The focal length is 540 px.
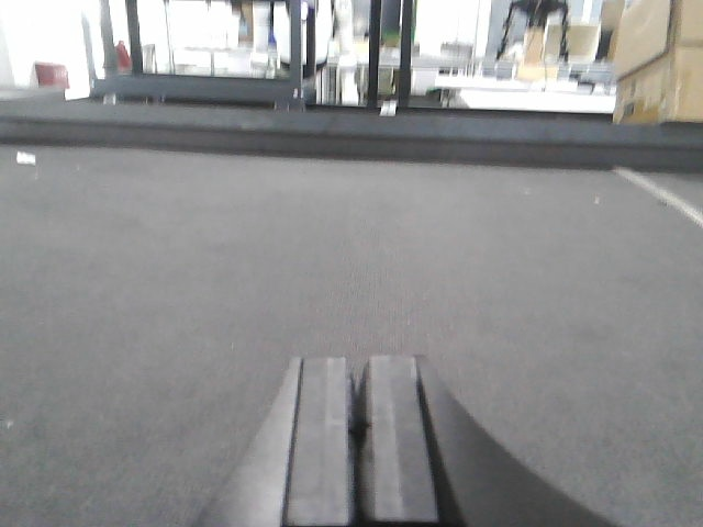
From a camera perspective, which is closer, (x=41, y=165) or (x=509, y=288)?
(x=509, y=288)

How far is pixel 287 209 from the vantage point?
0.71 m

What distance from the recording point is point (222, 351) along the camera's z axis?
15.96 inches

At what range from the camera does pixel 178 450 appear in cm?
31.0

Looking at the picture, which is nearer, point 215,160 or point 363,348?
point 363,348

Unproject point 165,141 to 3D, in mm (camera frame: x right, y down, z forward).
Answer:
(-337, -190, 990)

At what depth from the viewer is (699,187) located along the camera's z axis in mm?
849

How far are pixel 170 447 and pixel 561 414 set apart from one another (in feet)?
0.79

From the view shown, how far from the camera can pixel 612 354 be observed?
415 mm

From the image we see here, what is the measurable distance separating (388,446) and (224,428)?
0.873ft

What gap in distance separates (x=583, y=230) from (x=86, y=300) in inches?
21.75

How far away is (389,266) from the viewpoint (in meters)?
0.56

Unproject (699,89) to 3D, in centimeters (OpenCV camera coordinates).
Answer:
(56.1, -25.2, 88.2)

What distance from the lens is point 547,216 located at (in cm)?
70.9

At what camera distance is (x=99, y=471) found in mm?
295

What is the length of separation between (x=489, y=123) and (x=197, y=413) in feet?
2.50

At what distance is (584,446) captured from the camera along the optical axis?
12.76 inches

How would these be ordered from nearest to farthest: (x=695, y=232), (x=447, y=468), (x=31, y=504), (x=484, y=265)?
1. (x=447, y=468)
2. (x=31, y=504)
3. (x=484, y=265)
4. (x=695, y=232)

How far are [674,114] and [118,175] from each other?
0.89 metres

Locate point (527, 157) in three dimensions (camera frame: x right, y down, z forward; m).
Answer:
(0.312, -0.155, 0.962)

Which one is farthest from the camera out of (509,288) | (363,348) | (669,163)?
(669,163)

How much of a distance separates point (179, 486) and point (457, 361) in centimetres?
20.9
